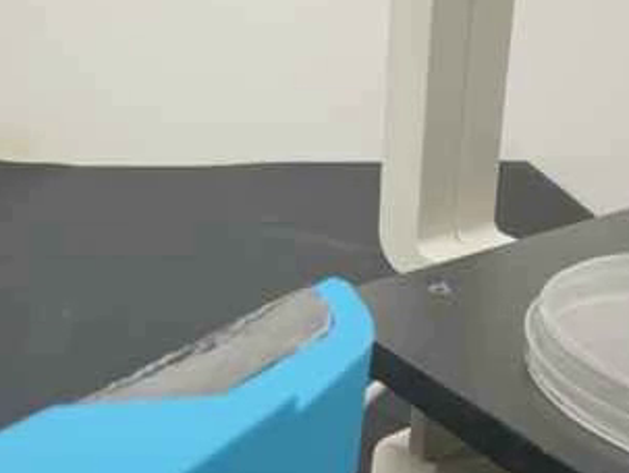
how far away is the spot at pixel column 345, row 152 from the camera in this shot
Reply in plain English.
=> The camera sees the spot at pixel column 345, row 152 at a depth of 963 millimetres.
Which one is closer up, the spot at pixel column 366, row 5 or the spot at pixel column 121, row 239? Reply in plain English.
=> Between the spot at pixel column 121, row 239 and the spot at pixel column 366, row 5, the nearer to the camera turns out to be the spot at pixel column 121, row 239.
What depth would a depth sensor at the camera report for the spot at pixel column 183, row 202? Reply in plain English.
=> In this image, the depth of the spot at pixel column 183, row 202 is roughly 851 millimetres.
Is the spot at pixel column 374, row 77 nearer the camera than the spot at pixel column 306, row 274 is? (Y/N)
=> N
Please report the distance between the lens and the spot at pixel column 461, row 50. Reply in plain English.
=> In this image, the depth of the spot at pixel column 461, row 50 is roughly 319 millimetres.
